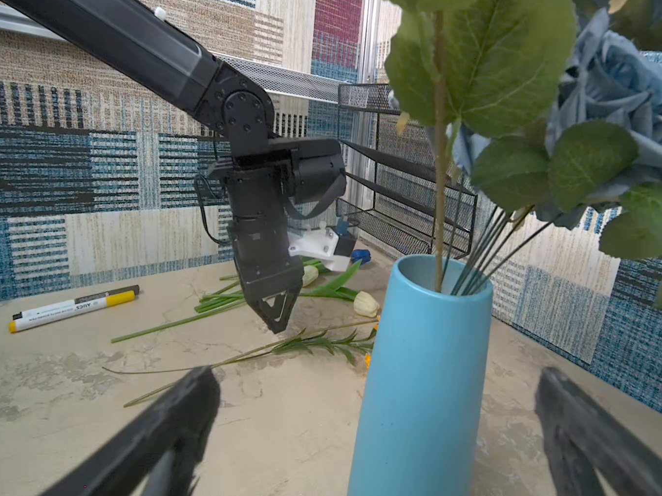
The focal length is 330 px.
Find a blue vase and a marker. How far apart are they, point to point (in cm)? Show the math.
Blue vase: at (421, 408), depth: about 21.2 cm
Marker: at (36, 317), depth: about 46.0 cm
Difference across the image: about 50.4 cm
Depth difference = 46.0 - 21.2 = 24.8 cm
Straight-line distance = sqrt(difference across the image^2 + depth difference^2) = sqrt(50.4^2 + 24.8^2) = 56.2 cm
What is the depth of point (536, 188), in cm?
16.9
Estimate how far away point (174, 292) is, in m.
0.578
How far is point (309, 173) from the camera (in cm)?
35.5
